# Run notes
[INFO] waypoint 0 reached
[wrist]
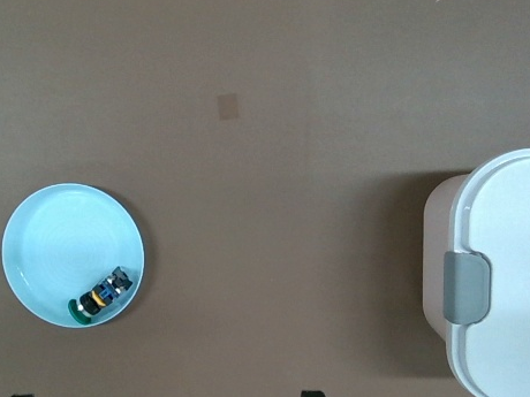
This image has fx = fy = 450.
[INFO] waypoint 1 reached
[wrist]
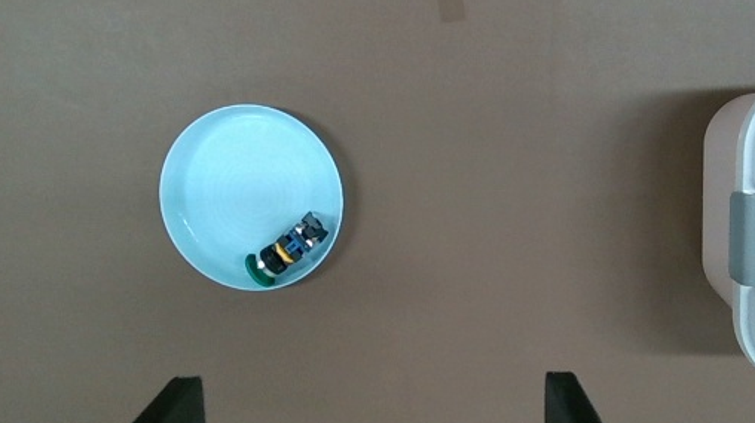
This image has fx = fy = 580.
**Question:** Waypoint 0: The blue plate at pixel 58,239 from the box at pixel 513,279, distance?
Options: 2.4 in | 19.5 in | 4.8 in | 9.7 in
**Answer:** 19.5 in

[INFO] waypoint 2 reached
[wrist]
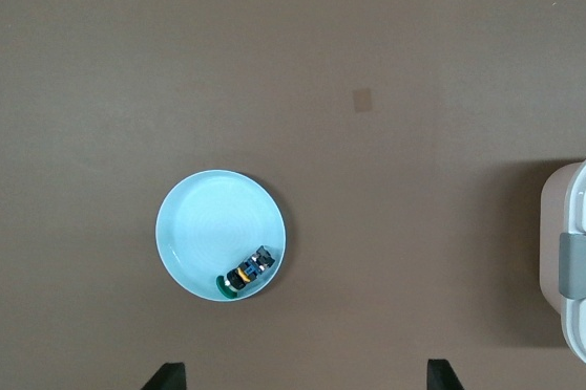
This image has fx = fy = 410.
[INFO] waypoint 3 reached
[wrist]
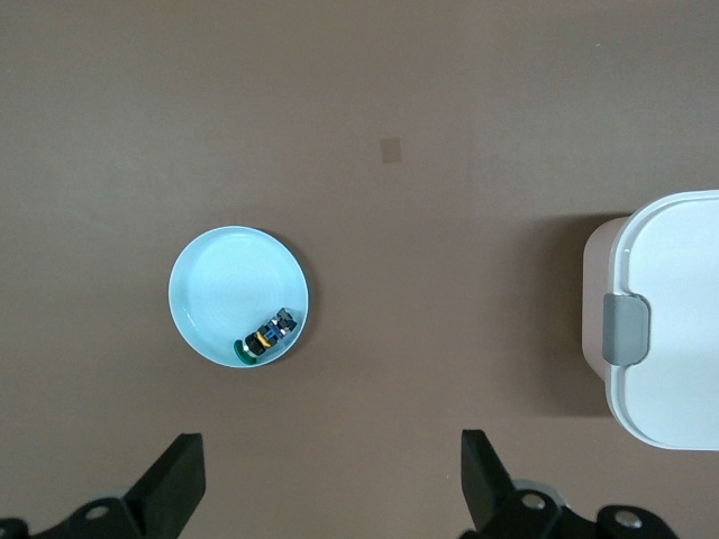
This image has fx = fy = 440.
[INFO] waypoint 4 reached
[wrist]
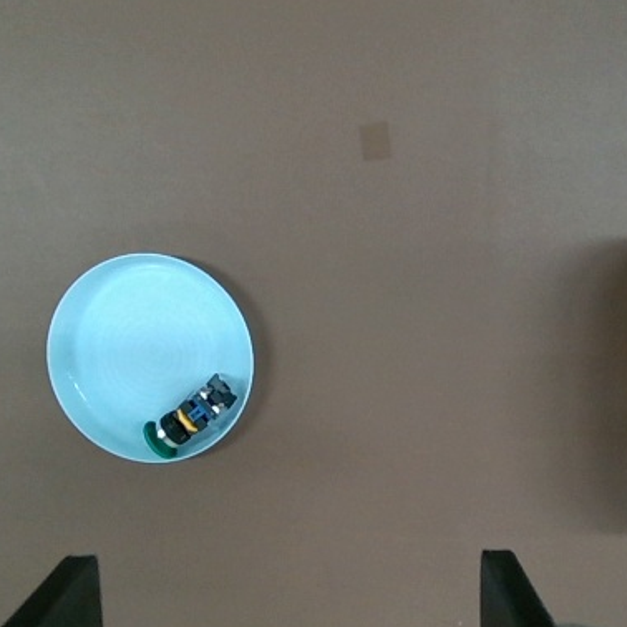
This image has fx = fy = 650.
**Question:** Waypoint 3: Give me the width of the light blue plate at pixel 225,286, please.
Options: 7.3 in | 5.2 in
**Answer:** 7.3 in

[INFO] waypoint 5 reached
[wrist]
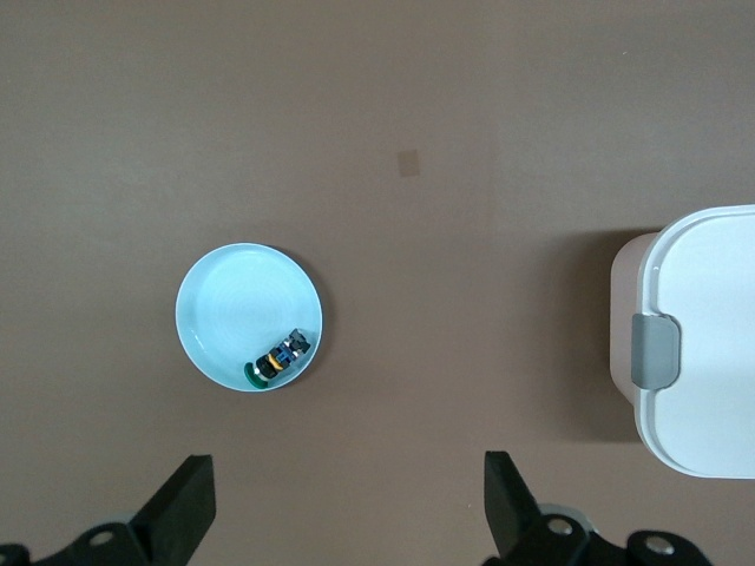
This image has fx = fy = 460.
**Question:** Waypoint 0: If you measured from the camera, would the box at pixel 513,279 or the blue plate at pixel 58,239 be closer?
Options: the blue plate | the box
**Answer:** the box

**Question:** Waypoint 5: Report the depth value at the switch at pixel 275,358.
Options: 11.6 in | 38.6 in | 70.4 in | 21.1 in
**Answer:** 21.1 in

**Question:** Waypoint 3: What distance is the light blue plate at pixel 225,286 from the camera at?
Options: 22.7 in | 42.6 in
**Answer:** 22.7 in

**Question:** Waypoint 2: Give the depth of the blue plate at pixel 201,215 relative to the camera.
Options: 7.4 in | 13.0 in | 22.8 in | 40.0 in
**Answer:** 22.8 in

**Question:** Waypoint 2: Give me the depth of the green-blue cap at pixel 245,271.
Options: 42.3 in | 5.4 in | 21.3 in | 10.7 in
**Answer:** 21.3 in

